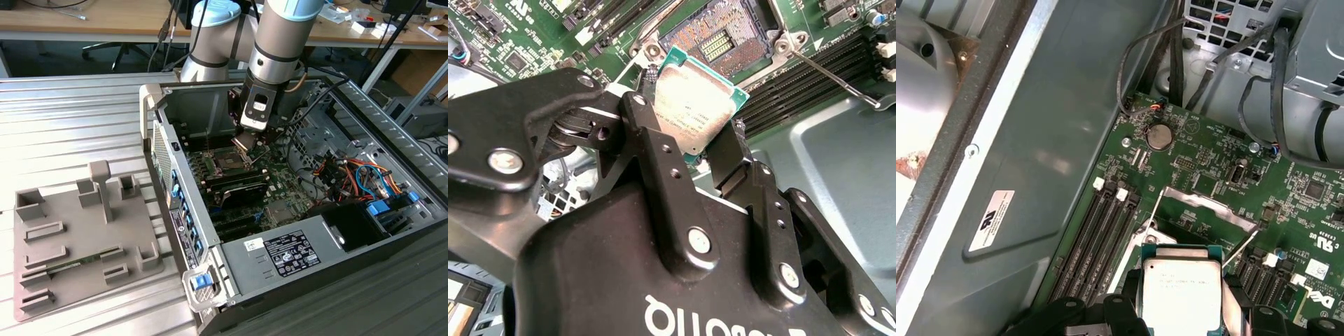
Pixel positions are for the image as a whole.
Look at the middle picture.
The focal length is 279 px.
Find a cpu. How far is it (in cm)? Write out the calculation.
Pixel: (693, 105)
Edges: (657, 84), (720, 130)
Size in pixels = sqrt((720 - 657)^2 + (130 - 84)^2) = 78 px
Actual size ≈ 4.1 cm
Depth = focal length * actual size / size in pixels = 279 * 4.1 / 78 = 14.7 cm
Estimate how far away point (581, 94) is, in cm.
10.1
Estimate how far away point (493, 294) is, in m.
0.249
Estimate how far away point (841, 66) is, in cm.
18.9
